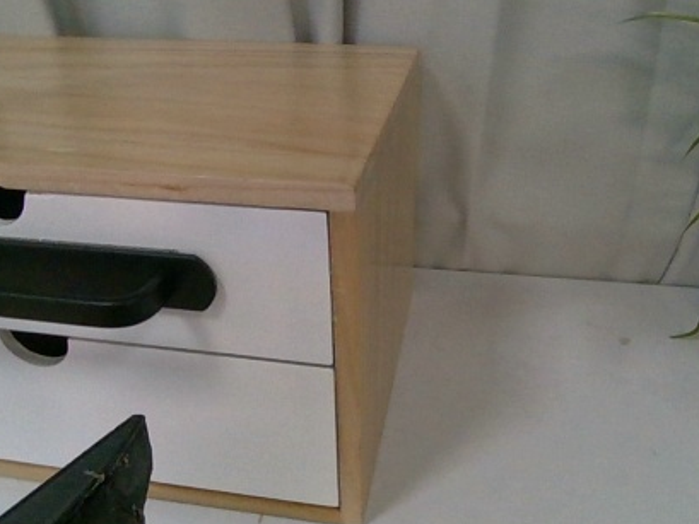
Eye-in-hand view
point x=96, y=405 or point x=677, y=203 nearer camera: Point x=96, y=405.
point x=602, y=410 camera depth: 0.462 metres.
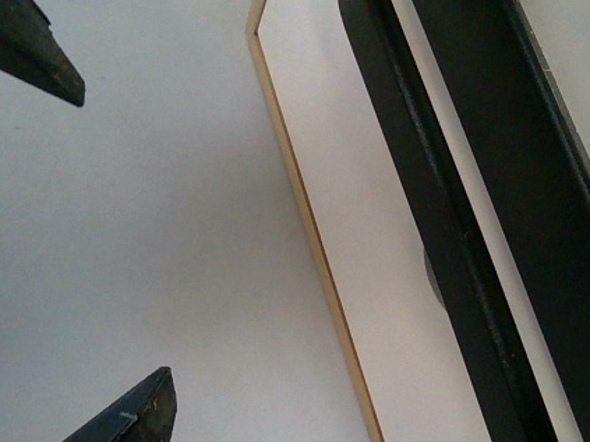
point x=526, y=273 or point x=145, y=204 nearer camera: Point x=526, y=273.
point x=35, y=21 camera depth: 0.110 metres.
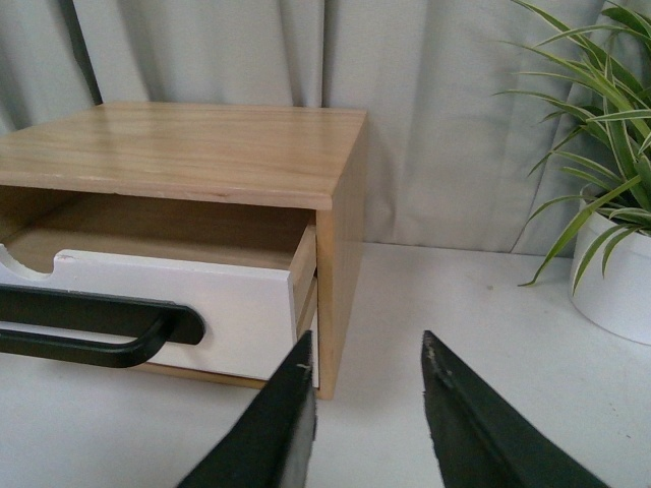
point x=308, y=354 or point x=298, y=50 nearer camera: Point x=308, y=354.
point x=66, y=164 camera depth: 0.324 metres.
